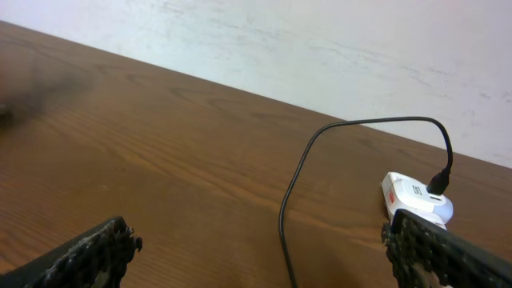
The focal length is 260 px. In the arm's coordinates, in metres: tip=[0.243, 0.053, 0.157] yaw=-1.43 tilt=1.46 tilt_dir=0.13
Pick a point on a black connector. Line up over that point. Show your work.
Black connector: at (440, 181)
Going straight down, the gripper lands: below the picture
Offset right in the picture: about 0.242 m
Offset up in the picture: about 0.184 m
Picture right, in the arm's axes = (cos(yaw), sin(yaw)) = (cos(-1.43), sin(-1.43)) = (0.140, -0.990)
Picture up, in the arm's axes = (-sin(yaw), cos(yaw)) = (0.990, 0.140)
Move = offset right * picture right + offset up * picture up = 0.242 * (0.140, -0.990) + 0.184 * (0.990, 0.140) = (0.216, -0.214) m
Target = tip + move = (0.243, 0.053) + (0.216, -0.214) = (0.459, -0.161) m
Distance to move = sqrt(0.216^2 + (-0.214)^2) = 0.304 m
Lined up before moving (within 0.02 m)? 0.304 >= 0.02, so no
